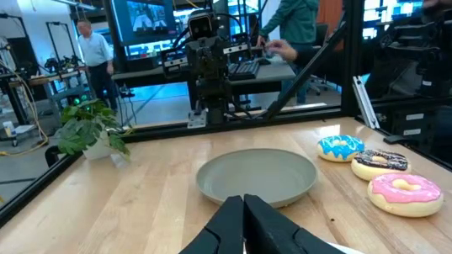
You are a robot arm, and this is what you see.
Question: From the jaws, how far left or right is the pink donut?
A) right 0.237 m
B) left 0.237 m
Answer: A

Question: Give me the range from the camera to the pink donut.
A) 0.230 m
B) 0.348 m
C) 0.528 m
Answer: B

